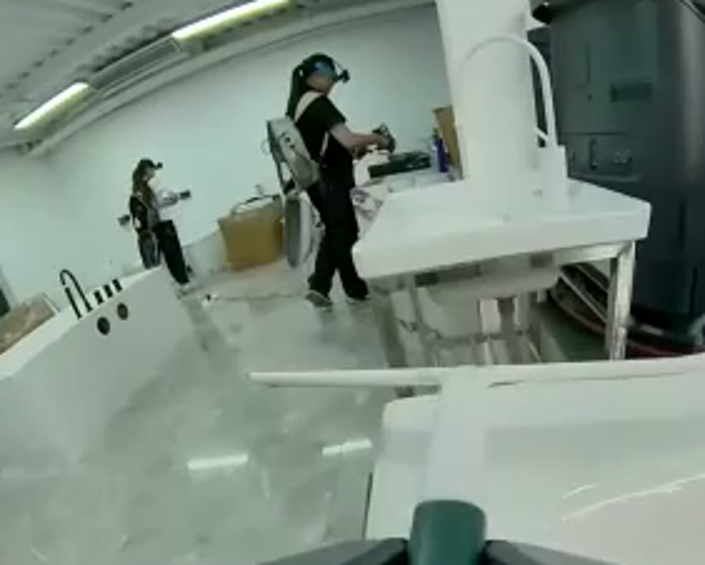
Q1. how far is it the dark bin at (658, 98) to pixel (198, 96)
A1. approx. 5.09 meters

Q2. Please estimate how far pixel (188, 526) lies from pixel (241, 341).
A2. approx. 1.48 meters

Q3. Pixel (286, 523) or the dark bin at (658, 98): which one is farther away from the camera?
A3. pixel (286, 523)

Q4. What's the distance from my viewpoint to pixel (241, 341)?
A4. approx. 2.58 meters

Q5. Compute the depth of pixel (188, 526) in camera coordinates.
A5. approx. 1.17 meters

Q6. I'm wondering how far pixel (286, 523) is from pixel (166, 296).
A6. approx. 2.34 meters

Q7. Which sits in front relative to the camera, pixel (301, 543) or pixel (198, 96)?
A7. pixel (301, 543)

Q8. Tell me how far it is between pixel (301, 543) and pixel (178, 56).
A8. approx. 5.26 meters

